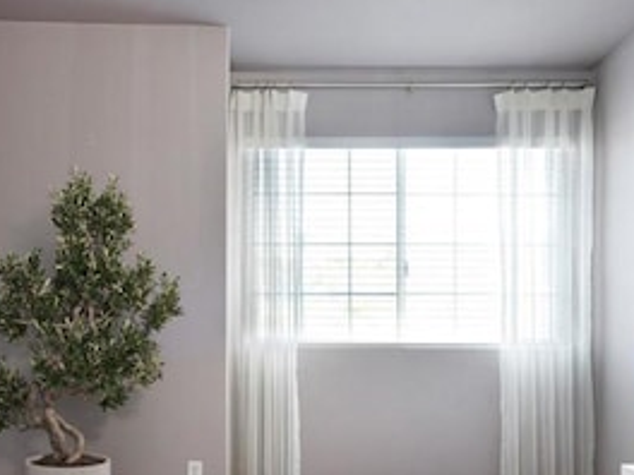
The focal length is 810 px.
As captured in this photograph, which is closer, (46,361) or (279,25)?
(46,361)

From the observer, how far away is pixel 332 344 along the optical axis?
4.96 m

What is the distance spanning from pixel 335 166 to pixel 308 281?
729 mm

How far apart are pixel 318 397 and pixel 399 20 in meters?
2.19

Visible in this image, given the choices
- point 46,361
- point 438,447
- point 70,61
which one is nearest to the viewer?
point 46,361

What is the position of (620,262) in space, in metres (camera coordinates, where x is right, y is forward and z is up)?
(1.70, 4.92, -0.16)

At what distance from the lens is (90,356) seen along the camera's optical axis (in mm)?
3518

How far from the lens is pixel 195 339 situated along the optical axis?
4.23 meters

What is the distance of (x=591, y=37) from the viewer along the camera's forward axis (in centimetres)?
477

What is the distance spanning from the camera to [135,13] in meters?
4.14

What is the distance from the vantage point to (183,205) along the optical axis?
428cm

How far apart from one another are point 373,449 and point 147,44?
2.70 metres

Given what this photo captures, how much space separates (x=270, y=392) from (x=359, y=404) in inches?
23.0

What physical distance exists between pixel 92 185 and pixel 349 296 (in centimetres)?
176

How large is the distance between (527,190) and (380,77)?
1.11 meters

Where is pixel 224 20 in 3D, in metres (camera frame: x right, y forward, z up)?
(-0.49, 4.28, 1.12)

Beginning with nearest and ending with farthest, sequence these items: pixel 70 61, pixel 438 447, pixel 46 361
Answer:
pixel 46 361
pixel 70 61
pixel 438 447

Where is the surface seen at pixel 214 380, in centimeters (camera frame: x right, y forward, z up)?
(-55, 424, -76)

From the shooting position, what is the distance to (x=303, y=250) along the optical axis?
498 centimetres

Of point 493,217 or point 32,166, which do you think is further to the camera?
point 493,217

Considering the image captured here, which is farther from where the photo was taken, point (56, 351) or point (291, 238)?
point (291, 238)

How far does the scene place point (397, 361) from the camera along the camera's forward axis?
16.4 ft

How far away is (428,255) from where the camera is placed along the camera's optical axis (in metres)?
5.15
